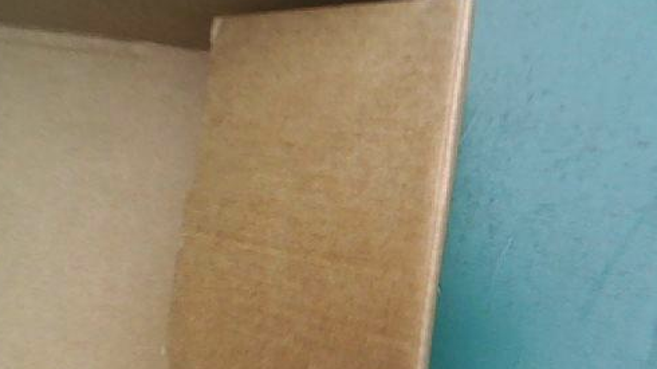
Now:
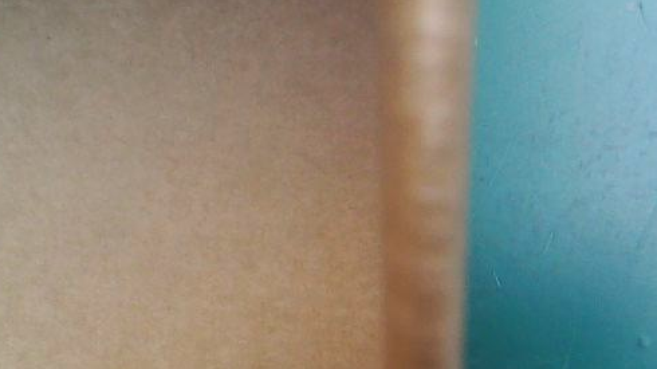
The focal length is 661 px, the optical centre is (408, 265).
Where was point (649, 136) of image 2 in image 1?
[637, 145]
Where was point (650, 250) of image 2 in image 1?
[618, 278]
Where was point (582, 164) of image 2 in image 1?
[558, 162]
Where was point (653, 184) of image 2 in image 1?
[633, 203]
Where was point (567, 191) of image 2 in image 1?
[536, 191]
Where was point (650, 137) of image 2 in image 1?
[638, 147]
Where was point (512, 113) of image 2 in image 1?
[483, 78]
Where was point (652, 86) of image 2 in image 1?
[650, 86]
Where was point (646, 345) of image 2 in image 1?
out of view
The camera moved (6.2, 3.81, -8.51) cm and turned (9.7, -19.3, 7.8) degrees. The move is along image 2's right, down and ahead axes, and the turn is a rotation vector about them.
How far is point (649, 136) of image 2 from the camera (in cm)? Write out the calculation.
Same point in image 1: (637, 145)
Lens distortion: small
Without the rotation = (637, 145) rotated by (-9.7, 19.3, -7.8) degrees = (906, 195)
Shift in x = 906 - 649 = 257 px
Pixels from centre = 906 - 408 = 498 px
Depth = (focal length * move right - pixels from centre * move ahead) / shift = (661 * 6.2 - 498 * (-8.51)) / 257 = (4098.2 - (-4237.98)) / 257 = 8336.18 / 257 = 32.4 cm
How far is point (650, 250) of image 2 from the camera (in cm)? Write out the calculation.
Same point in image 1: (618, 278)
Lens distortion: small
Without the rotation = (618, 278) rotated by (-9.7, 19.3, -7.8) degrees = (919, 353)
Shift in x = 919 - 650 = 269 px
Pixels from centre = 919 - 408 = 511 px
Depth = (focal length * move right - pixels from centre * move ahead) / shift = (661 * 6.2 - 511 * (-8.51)) / 269 = (4098.2 - (-4348.61)) / 269 = 8446.81 / 269 = 31.4 cm
